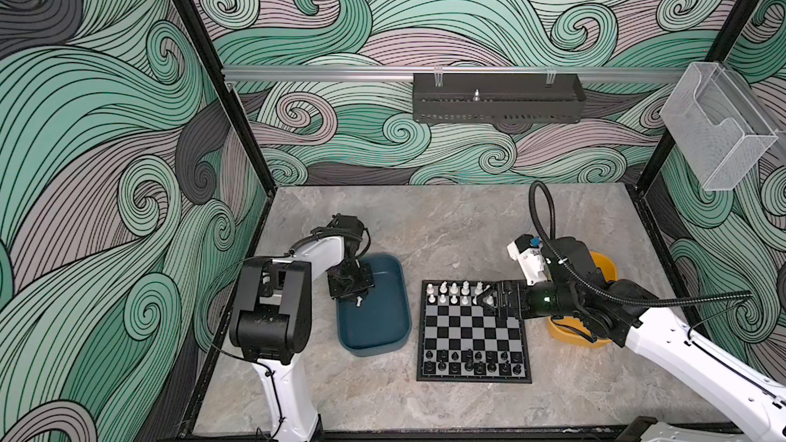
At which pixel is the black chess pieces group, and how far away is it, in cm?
(475, 362), 86.1 cm
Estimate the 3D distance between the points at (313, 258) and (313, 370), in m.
0.391
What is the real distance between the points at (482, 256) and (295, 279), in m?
0.632
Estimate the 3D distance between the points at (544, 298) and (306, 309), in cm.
37.4
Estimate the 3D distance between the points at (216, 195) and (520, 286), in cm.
80.0
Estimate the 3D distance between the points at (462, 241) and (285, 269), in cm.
61.5
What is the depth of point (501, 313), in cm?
66.3
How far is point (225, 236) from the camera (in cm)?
103.8
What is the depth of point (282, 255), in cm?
58.5
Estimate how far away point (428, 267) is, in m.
1.054
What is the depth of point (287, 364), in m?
0.551
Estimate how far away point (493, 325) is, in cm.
92.3
